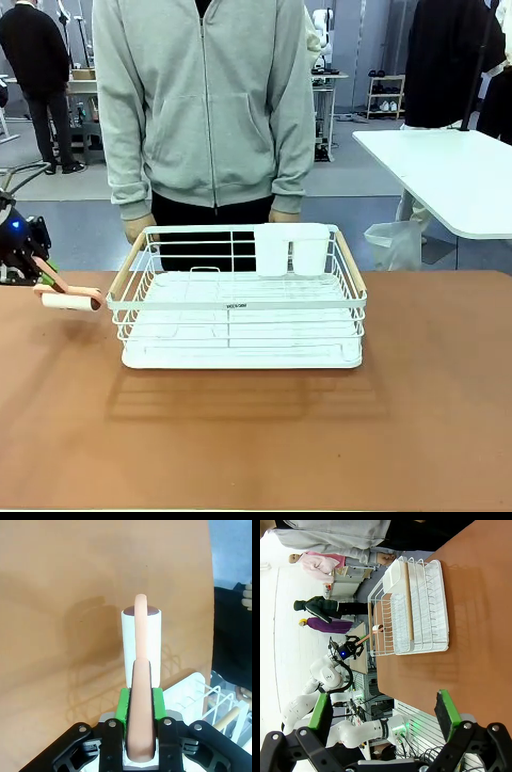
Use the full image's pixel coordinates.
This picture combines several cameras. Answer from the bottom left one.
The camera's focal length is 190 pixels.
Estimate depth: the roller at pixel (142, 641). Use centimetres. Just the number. 16.7
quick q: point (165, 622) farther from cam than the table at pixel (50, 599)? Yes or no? Yes.
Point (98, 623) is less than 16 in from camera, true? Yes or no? Yes.
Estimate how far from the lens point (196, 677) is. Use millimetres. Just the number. 375
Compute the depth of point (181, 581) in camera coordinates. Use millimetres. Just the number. 281
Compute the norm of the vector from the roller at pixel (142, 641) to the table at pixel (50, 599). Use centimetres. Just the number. 11.9
